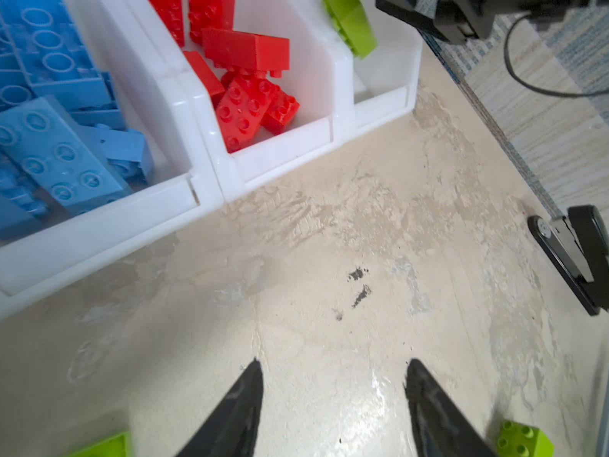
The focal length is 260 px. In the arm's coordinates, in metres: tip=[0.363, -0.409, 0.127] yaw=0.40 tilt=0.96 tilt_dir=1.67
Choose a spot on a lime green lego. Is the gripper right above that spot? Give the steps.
Lime green lego: pixel (524, 443)
Spot straight below the gripper: (272, 362)
Error right in the picture ≈ 0.219 m
Error up in the picture ≈ -0.063 m
Picture right, in the arm's axes = (cos(yaw), sin(yaw)) = (cos(0.40), sin(0.40)) = (0.921, 0.389)
Picture up, in the arm's axes = (-sin(yaw), cos(yaw)) = (-0.389, 0.921)
Move = error right × picture right + error up × picture up = 0.219 × (0.921, 0.389) + (-0.063) × (-0.389, 0.921) = (0.226, 0.027) m
Target = tip + move = (0.363, -0.409) + (0.226, 0.027) = (0.589, -0.382) m
Length of the move = √(0.226² + 0.027²) = 0.228 m
Lined up (within 0.02 m)? 0.228 ≥ 0.02, so no
